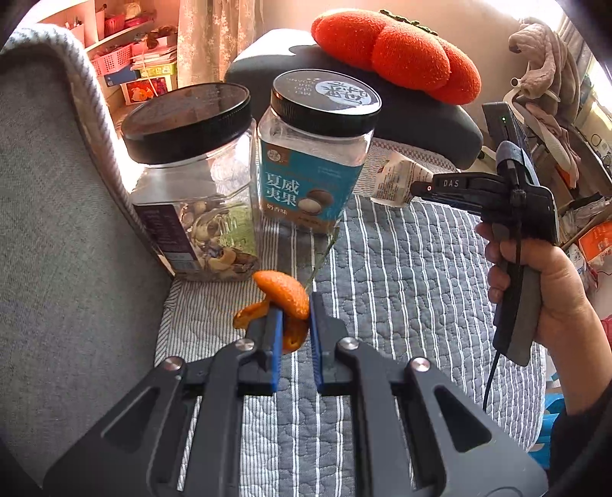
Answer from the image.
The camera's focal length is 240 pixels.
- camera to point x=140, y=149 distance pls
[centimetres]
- That's 10.4cm.
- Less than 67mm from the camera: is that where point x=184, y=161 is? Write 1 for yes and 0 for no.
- 0
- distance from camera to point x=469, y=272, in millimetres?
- Close to 280mm.
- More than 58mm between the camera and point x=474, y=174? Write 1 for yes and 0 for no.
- 1
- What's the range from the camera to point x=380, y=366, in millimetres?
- It's about 62mm away.
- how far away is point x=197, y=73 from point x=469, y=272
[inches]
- The distance is about 46.8in.
